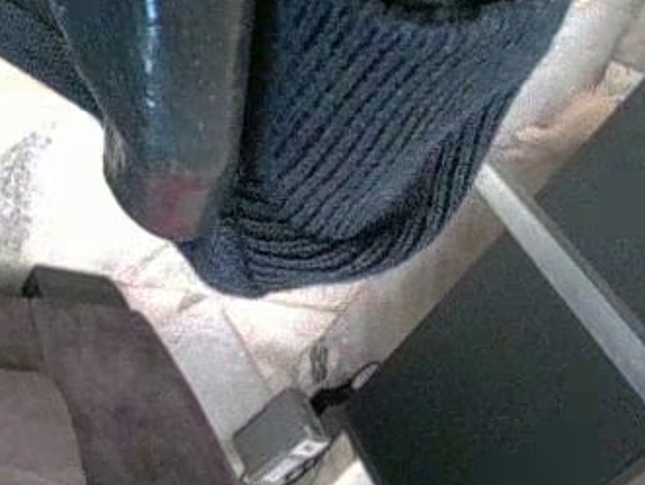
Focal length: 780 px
Please tell me the depth of point [289, 71] as seen from the camera.

67 mm

What is the direct line distance between point [289, 71] and point [131, 119]?

14 mm

Find the depth of point [556, 115].

1236 mm

Which is the more distant of point [642, 345] and point [131, 119]?

point [642, 345]

Where along the depth axis is point [299, 388], counting from the camera?

1437 mm

